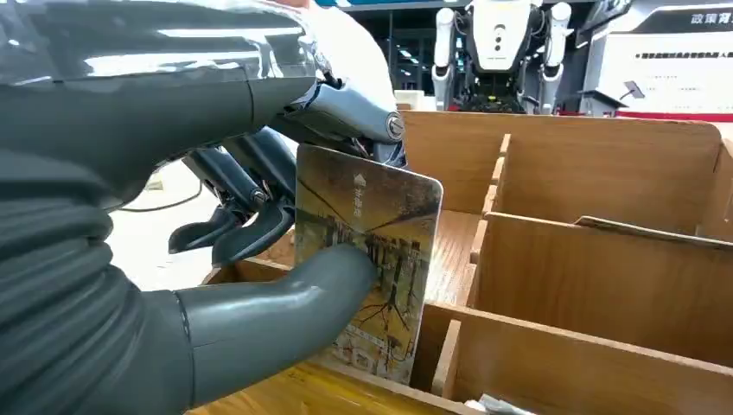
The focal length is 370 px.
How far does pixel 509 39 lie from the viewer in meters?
1.824

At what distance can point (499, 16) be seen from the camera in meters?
1.811

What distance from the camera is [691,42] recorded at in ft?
17.708

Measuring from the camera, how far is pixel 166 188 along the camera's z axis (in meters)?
0.560

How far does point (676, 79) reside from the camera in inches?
217.31

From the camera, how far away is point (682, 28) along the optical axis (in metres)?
5.396

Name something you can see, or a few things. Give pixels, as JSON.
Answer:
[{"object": "card", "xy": [401, 261]}]
